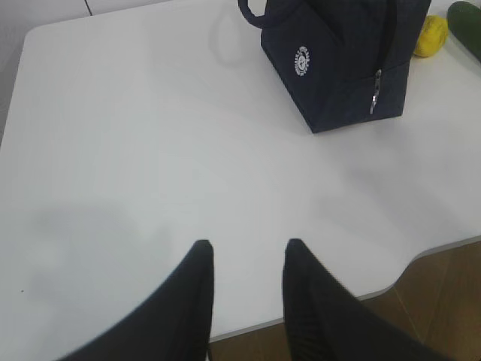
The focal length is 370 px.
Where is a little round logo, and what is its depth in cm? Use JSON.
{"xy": [302, 61], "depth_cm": 45.0}
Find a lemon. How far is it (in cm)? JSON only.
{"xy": [430, 36], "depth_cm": 51.0}
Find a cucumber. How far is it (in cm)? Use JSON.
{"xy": [466, 22], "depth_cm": 52.9}
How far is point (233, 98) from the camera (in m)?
0.511
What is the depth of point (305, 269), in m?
0.096
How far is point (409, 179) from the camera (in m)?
0.408
